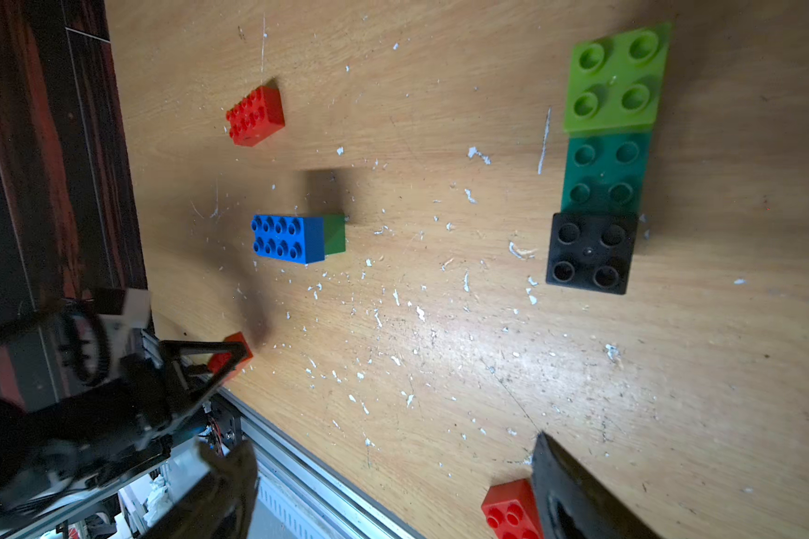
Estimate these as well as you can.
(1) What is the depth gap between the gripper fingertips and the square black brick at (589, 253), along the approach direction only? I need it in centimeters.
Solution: 6.3 cm
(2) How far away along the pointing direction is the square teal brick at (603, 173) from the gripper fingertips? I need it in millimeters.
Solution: 85 mm
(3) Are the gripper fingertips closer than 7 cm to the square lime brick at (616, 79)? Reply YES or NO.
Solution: NO
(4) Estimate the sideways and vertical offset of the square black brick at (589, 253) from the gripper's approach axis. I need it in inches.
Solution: 3.4 in to the right, 1.4 in up
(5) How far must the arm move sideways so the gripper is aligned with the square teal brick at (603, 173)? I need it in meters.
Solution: 0.097 m to the right
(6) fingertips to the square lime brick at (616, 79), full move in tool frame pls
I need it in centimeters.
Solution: 8.7 cm to the right, 9.8 cm up, 7.7 cm forward
